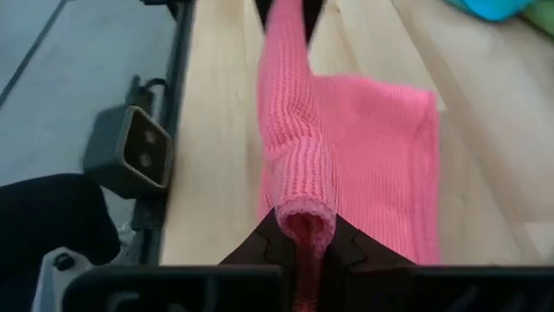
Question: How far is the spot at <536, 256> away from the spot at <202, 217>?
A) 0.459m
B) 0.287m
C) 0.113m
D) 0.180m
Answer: D)

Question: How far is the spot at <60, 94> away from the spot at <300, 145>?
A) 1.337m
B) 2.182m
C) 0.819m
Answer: B)

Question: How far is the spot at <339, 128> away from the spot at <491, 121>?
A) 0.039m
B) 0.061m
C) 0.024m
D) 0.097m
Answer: D)

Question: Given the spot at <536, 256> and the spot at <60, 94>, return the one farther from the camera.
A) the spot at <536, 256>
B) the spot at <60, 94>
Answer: B)

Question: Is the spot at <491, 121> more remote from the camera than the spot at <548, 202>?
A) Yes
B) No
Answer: A)

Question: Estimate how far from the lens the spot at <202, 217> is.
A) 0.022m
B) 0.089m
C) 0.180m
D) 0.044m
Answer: C)

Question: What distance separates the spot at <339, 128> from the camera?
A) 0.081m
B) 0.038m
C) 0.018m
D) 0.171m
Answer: D)

